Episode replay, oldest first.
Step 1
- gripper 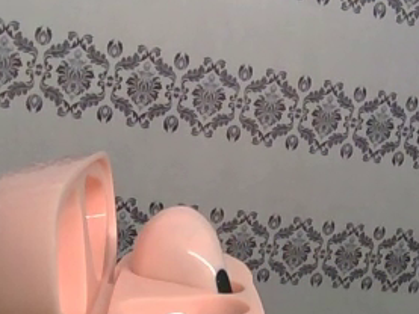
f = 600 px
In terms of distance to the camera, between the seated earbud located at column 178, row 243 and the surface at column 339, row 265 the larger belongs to the surface at column 339, row 265.
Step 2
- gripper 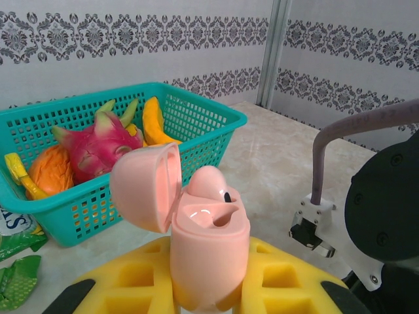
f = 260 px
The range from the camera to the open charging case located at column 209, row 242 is 57 mm.
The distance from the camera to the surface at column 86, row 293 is 57 mm.
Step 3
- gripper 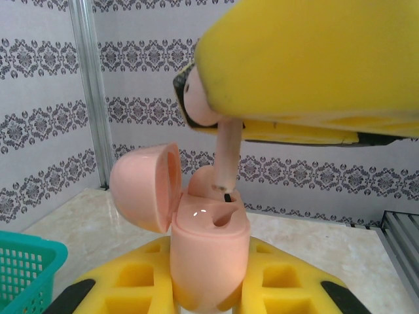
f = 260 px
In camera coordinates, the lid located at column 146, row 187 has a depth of 61 mm.
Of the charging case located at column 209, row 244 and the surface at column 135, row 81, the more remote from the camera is the surface at column 135, row 81.
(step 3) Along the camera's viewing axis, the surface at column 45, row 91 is 557 mm out.
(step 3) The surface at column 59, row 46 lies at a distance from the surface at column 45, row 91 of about 110 mm.
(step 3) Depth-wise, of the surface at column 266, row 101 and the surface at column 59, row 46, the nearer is the surface at column 266, row 101.
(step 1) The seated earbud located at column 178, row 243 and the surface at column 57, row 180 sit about 22 mm from each other.
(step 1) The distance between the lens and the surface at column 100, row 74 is 505 mm.
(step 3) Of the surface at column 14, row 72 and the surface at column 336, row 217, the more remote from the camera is the surface at column 336, row 217.
